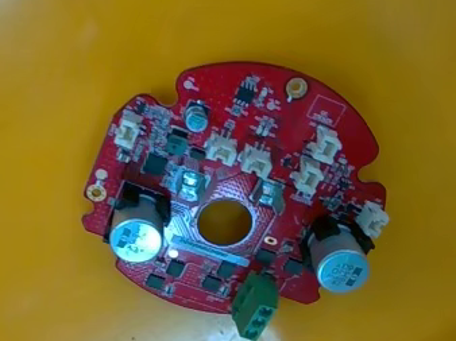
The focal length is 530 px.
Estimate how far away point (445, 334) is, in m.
0.19
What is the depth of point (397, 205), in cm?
18.0
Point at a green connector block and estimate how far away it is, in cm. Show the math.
Location: (254, 305)
Edges: (238, 333), (269, 278)
Apparent size = √((269 − 238)² + (333 − 278)²) = 63 px
True size ≈ 2.1 cm
Distance = focal length × true size / apparent size = 530 × 2.1 / 63 = 17.7 cm
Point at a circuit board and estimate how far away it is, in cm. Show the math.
Location: (286, 150)
Edges: (105, 135), (316, 219)
Apparent size = √((316 − 105)² + (219 − 135)²) = 227 px
True size ≈ 7.2 cm
Distance = focal length × true size / apparent size = 530 × 7.2 / 227 = 16.8 cm
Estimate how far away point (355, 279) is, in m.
0.16
